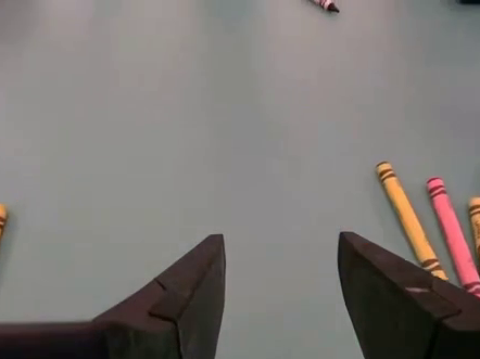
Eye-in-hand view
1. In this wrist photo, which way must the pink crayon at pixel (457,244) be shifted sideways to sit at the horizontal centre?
Left
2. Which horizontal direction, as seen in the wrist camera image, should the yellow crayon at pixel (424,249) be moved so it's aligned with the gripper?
Left
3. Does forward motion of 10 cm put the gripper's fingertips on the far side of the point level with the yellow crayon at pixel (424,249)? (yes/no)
Yes
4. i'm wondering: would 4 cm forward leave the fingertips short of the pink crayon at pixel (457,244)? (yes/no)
Yes
